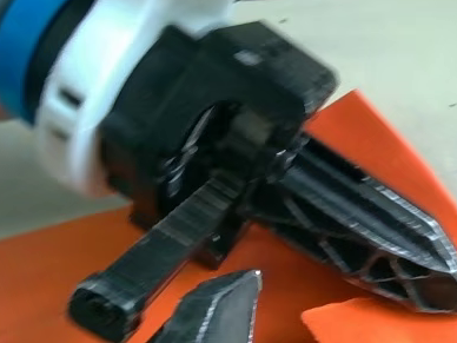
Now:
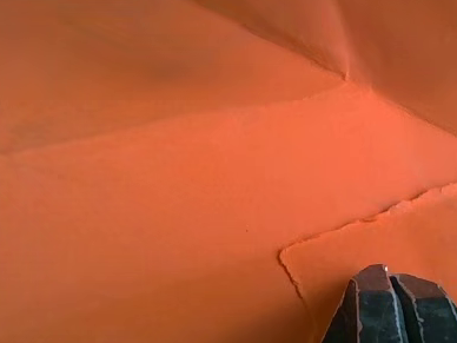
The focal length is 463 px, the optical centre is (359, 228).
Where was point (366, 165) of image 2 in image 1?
hidden
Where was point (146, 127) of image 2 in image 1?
hidden
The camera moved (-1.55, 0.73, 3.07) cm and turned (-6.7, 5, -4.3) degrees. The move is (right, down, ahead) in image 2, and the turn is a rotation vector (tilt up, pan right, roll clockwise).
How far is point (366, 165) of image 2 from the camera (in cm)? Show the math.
Same point in image 1: hidden, so can't triangulate
Estimated depth ≈ 12.3 cm
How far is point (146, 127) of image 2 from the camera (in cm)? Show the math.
Same point in image 1: hidden, so can't triangulate
Estimated depth ≈ 11.3 cm
